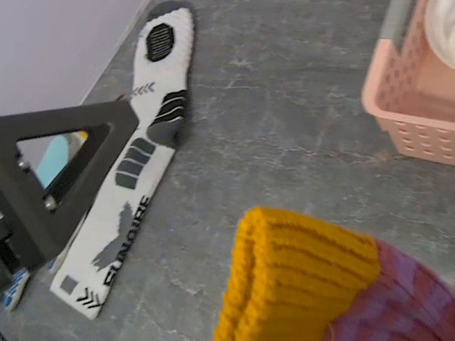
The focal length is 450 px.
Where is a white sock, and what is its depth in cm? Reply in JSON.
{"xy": [164, 47], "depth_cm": 58.1}
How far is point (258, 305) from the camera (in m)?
0.094
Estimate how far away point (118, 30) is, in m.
0.680
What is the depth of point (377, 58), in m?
0.351
